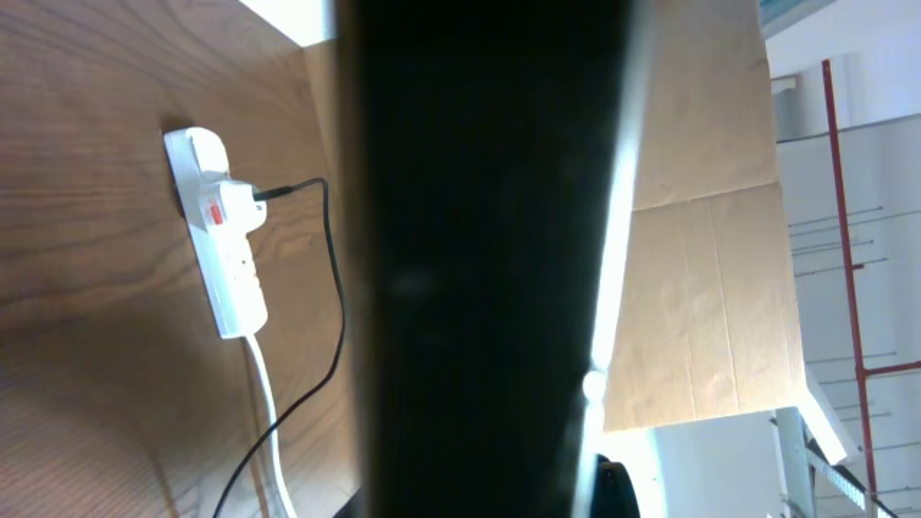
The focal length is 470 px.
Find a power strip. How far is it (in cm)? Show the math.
Position in the image: (225, 215)
Edges: (202, 129), (258, 328)
Span in pixels = √((258 − 202)² + (328 − 129)²) = 207 px
Real span ≈ 20.1 cm
Distance from the camera = focal length × real span ÷ span in pixels = 470 × 20.1 ÷ 207 = 45.6 cm
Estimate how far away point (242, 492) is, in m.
0.442
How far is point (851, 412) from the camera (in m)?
2.889
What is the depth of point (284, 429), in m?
0.534
